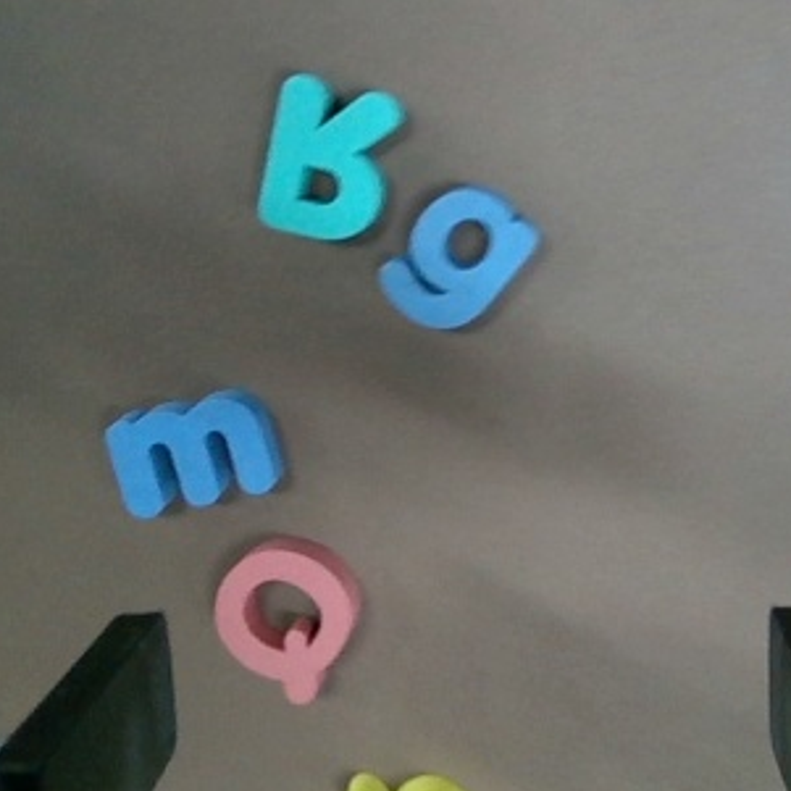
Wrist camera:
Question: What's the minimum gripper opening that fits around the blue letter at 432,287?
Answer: Looks like 2.3 centimetres.

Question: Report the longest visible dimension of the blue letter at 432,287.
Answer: About 3.3 centimetres, I think.

